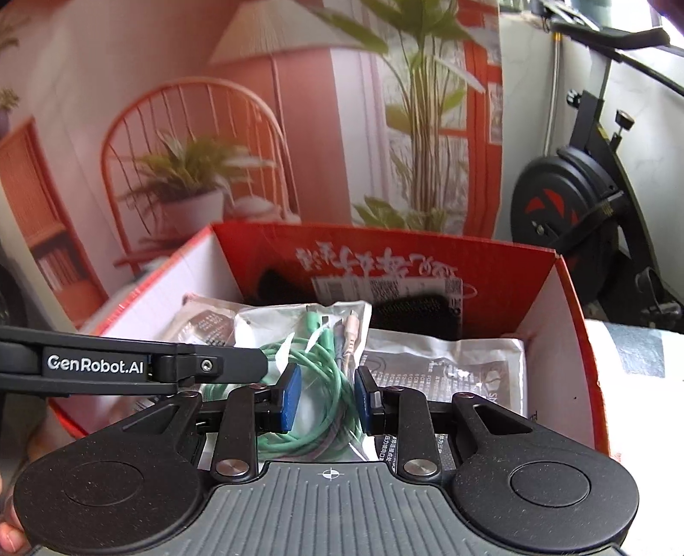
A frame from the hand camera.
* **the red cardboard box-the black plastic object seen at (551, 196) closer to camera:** The red cardboard box
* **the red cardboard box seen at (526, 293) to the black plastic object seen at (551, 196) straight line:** 79.3 centimeters
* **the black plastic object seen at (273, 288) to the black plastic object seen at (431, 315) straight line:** 14.3 centimeters
